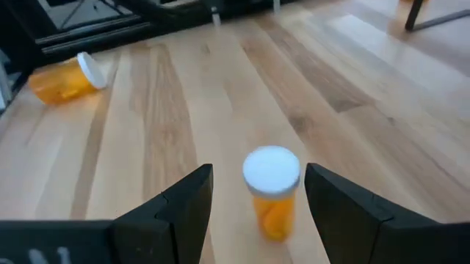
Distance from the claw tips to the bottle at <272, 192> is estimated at 0.4 in.
